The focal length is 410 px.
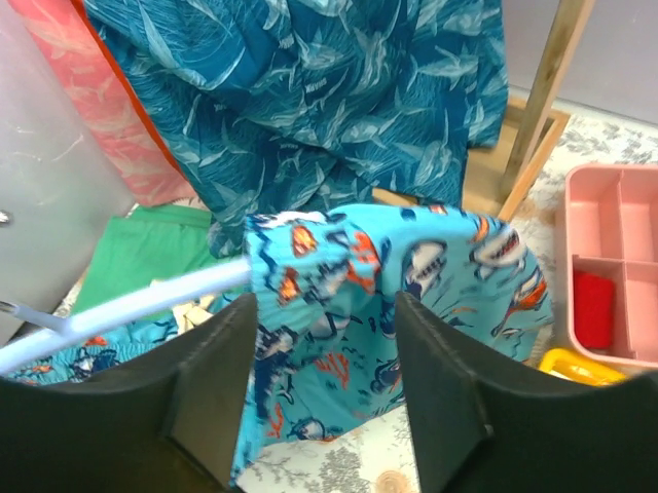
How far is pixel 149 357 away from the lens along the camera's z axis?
87mm

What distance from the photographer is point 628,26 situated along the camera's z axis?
0.500 metres

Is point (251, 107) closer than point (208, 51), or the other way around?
point (208, 51)

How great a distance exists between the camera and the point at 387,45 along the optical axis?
1.585ft

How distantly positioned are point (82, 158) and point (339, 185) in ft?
1.376

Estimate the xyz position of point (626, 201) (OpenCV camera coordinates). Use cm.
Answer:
(38.4, -6.4, 51.6)

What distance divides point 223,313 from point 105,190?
2.292 ft

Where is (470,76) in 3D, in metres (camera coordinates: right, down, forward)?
(0.195, -0.242, 0.555)

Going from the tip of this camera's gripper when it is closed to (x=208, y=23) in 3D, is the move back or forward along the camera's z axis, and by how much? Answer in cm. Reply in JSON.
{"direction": "forward", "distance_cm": 18.9}

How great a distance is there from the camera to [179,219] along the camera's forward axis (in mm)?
676

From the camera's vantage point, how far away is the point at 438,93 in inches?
22.52

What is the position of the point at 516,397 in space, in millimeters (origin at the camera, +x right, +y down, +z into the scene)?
(25, 20, 54)

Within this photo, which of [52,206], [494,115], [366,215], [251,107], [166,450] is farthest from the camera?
[52,206]

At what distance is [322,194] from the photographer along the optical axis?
613 mm

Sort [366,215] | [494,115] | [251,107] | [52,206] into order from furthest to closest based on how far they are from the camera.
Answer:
[52,206], [494,115], [251,107], [366,215]

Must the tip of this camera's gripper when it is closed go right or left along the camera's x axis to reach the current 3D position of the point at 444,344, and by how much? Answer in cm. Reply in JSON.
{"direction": "right", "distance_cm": 2.9}

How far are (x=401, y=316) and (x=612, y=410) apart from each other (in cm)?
9.7

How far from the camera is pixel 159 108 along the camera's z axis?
37.7cm

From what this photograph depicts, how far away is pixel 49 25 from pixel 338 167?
0.375 meters

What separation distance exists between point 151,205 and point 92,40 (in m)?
0.296

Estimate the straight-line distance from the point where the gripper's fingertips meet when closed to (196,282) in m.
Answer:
0.051

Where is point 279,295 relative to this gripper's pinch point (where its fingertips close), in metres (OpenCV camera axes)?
(-0.018, -0.002, 0.010)

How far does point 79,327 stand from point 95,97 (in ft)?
1.568

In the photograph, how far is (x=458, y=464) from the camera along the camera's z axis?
0.078 metres

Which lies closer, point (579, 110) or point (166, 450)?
point (166, 450)

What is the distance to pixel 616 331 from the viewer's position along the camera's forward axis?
0.448m

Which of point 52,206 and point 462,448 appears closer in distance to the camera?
point 462,448
